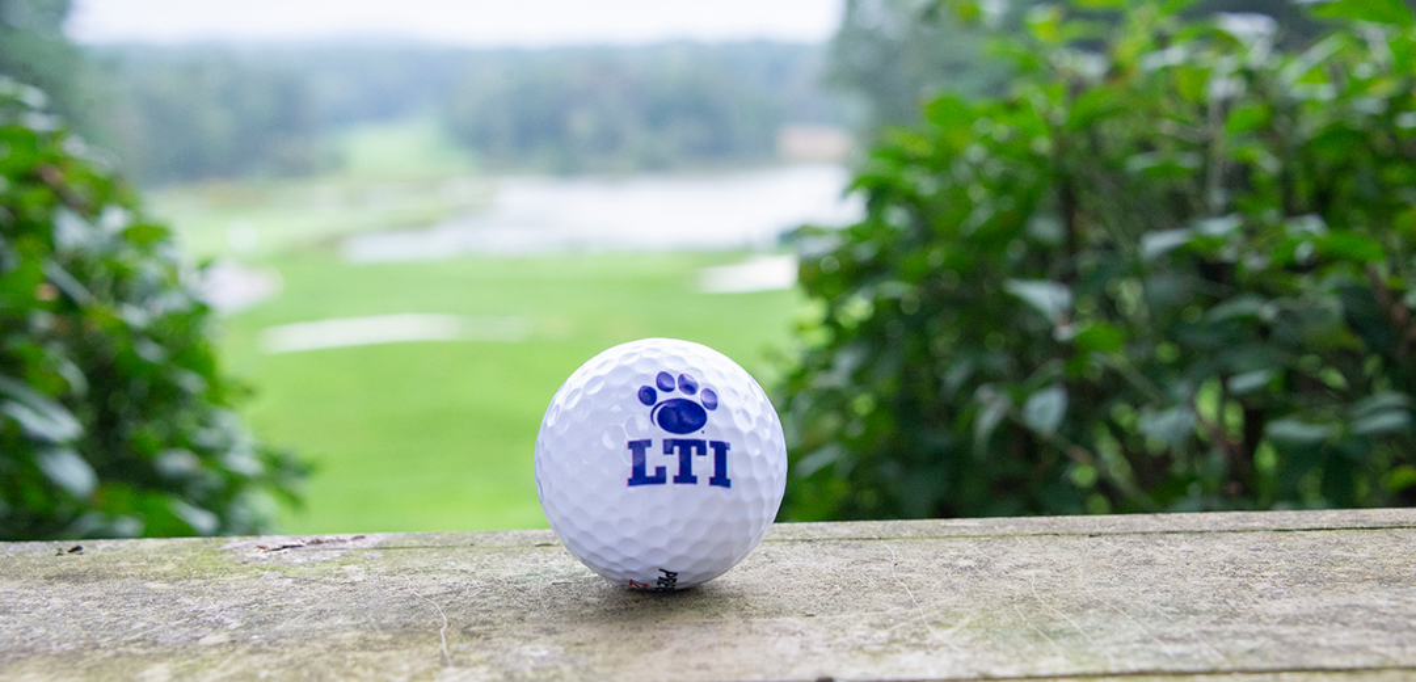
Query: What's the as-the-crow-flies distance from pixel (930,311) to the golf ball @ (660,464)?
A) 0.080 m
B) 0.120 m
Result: A)
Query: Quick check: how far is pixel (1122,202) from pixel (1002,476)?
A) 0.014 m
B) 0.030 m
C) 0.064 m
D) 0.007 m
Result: C)
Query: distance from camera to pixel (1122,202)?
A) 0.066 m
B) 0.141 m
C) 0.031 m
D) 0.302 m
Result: D)
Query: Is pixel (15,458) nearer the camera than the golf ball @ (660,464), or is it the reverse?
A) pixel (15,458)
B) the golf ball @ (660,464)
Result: B)
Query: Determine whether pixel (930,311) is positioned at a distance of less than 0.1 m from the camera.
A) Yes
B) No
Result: B)
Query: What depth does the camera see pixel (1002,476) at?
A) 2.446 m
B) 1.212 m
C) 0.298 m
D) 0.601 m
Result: C)
